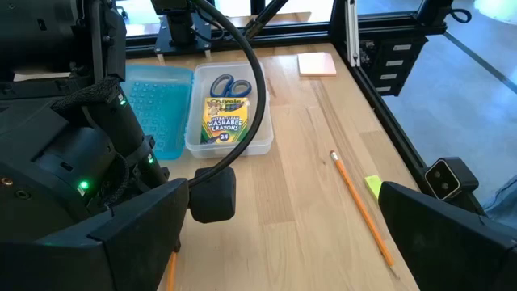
Q1. Would a small move of the gripper to the camera's left take it farther from the blue-handled scissors?
a. yes
b. no
A1. b

Q2. From the camera's view, does the blue-handled scissors add to the count of things on the gripper's left side?
a. yes
b. no
A2. a

